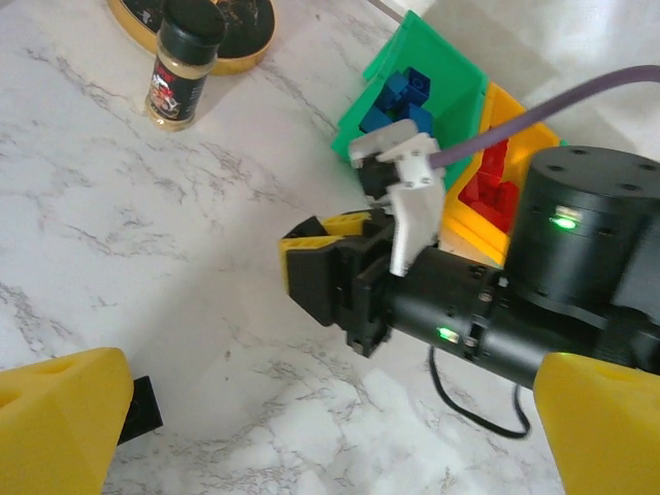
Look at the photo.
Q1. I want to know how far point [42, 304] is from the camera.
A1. 25 cm

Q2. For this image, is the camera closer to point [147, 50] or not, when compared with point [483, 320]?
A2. No

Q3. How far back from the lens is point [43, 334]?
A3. 25 cm

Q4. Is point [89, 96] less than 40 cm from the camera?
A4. Yes

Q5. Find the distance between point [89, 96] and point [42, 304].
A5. 17 cm

